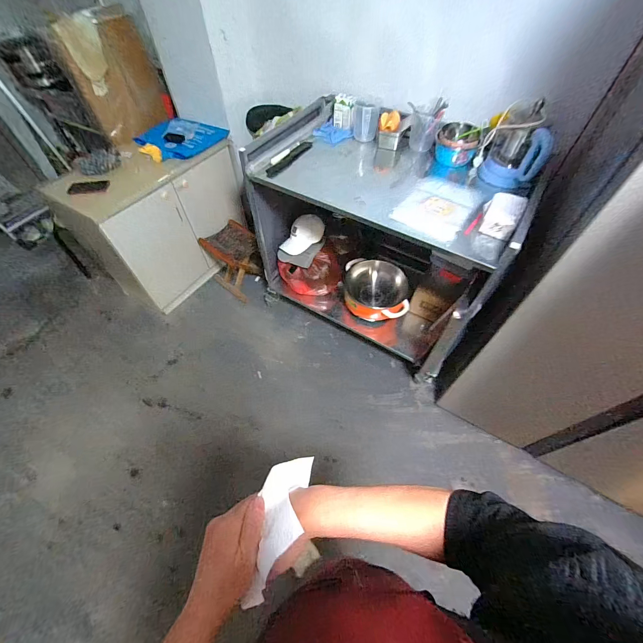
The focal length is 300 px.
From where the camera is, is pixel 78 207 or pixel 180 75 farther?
pixel 180 75

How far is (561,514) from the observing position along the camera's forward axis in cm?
134.3

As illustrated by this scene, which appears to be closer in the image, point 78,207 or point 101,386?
point 78,207

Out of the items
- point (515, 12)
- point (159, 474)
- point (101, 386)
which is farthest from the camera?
point (101, 386)

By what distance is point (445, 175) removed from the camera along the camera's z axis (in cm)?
126.9

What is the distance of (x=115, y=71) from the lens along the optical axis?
1.619m

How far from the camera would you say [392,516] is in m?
0.340

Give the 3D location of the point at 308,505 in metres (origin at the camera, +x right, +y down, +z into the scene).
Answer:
(-0.015, 0.212, 0.350)

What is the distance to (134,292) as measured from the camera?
5.953ft

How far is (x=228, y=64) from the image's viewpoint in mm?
1550

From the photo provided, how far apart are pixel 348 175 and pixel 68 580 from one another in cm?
200.2

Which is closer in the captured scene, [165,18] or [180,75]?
[165,18]

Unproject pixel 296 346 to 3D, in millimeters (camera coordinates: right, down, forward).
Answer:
(-150, 147, 1808)

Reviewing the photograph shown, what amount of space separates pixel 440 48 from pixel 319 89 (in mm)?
639

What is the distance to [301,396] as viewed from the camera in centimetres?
158.7

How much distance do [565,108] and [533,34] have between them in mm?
266

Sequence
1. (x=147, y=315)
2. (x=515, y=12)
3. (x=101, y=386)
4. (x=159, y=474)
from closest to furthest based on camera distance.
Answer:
(x=515, y=12)
(x=159, y=474)
(x=101, y=386)
(x=147, y=315)

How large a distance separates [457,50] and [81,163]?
1.844m

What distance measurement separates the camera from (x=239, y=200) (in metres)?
2.095

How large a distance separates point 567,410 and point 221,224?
209.2cm

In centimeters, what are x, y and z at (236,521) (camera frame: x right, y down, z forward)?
(-9.8, 23.2, 35.4)

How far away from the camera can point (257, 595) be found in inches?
13.76

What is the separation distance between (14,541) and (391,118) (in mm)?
2272
